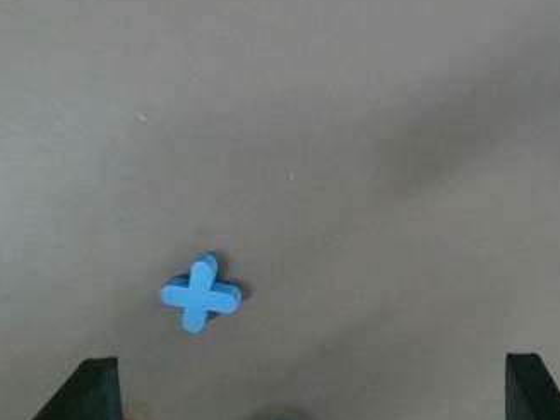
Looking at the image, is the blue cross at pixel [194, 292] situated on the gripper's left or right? left
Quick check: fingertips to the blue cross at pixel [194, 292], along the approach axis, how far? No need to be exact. 4in
